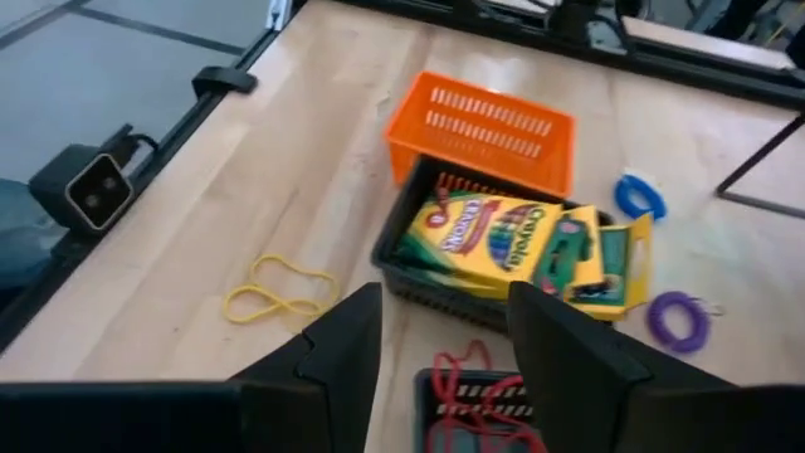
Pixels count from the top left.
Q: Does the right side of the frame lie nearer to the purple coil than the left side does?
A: Yes
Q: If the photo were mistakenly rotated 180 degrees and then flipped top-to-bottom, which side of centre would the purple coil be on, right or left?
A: Left
